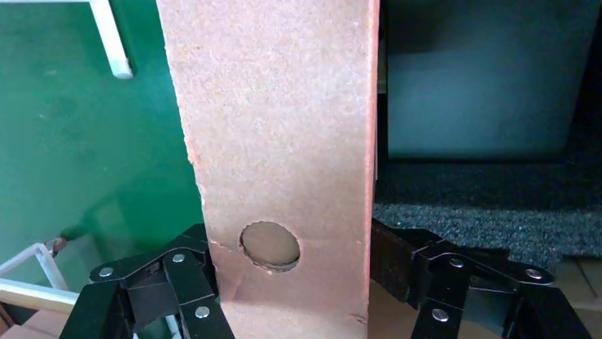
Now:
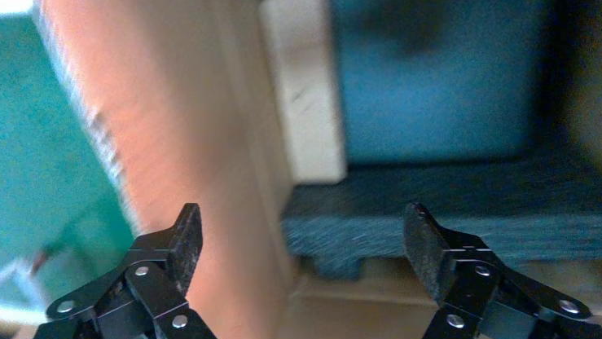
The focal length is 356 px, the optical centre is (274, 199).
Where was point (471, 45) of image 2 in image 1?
[520, 47]
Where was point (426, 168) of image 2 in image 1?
[466, 164]
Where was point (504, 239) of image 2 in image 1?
[541, 233]
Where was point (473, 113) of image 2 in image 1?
[517, 113]
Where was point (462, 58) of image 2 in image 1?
[510, 59]
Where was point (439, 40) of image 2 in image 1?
[489, 41]
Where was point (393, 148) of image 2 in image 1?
[435, 144]
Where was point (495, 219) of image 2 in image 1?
[536, 212]
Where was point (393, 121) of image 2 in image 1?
[437, 118]
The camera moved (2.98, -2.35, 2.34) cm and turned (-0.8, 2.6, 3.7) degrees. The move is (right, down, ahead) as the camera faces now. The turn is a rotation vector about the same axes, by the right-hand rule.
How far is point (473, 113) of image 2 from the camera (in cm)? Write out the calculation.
In image 1: (517, 113)
Lens distortion: small
With the camera's turn undone = (517, 113) rotated by (0.8, -2.6, -3.7) degrees = (489, 96)
Parallax in y = 96 - 113 = -17 px
Pixels from centre = 96 - 199 = -103 px
Depth = (focal length · move down - pixels from centre · move ahead) / parallax = (356 · (-2.35) - (-103) · 2.34) / (-17) = (-836.6 - (-241.02)) / (-17) = -595.58 / (-17) = 35.0 cm
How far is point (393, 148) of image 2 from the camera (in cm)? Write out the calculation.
In image 1: (435, 144)
Lens distortion: small
With the camera's turn undone = (435, 144) rotated by (0.8, -2.6, -3.7) degrees = (412, 130)
Parallax in x = 412 - 393 = 19 px
Pixels from centre = 412 - 274 = 138 px
Depth = (focal length · move right - pixels from centre · move ahead) / parallax = (356 · 2.98 - 138 · 2.34) / 19 = (1060.88 - 322.92) / 19 = 737.96 / 19 = 38.8 cm
